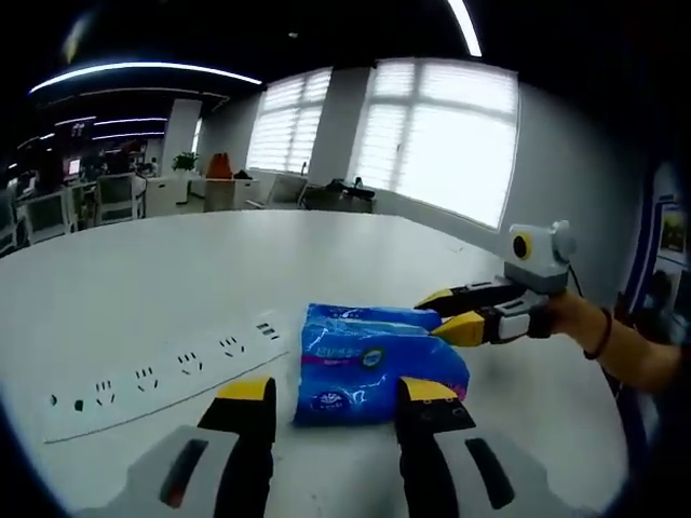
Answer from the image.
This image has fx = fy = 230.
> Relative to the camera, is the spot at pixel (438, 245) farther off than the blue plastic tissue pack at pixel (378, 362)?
Yes.
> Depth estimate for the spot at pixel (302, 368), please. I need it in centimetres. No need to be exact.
13 centimetres.
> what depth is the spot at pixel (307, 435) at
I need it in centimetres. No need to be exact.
12 centimetres.
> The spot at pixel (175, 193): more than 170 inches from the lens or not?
No.
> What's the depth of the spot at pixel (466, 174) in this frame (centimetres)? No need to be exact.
171 centimetres.
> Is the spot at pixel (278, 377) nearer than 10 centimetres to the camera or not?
No.
